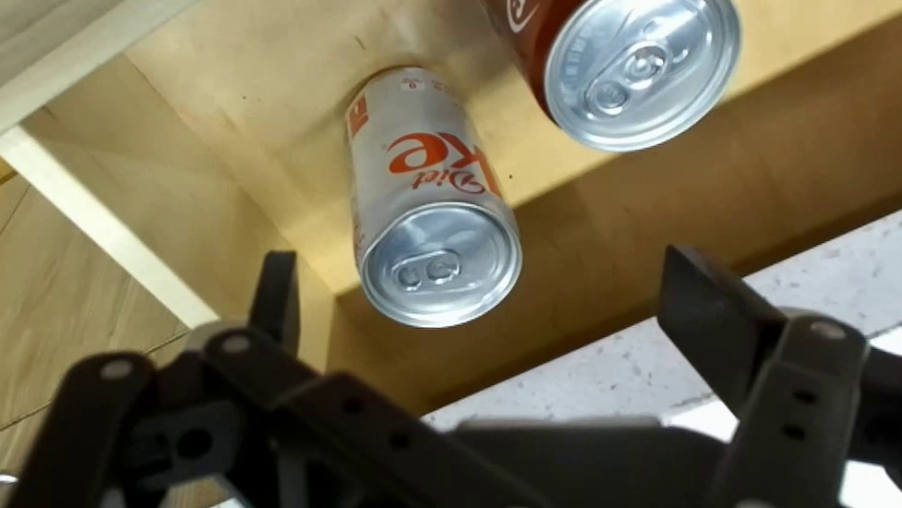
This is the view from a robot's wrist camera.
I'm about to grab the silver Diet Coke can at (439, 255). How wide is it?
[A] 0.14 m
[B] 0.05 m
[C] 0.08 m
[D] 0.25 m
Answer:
B
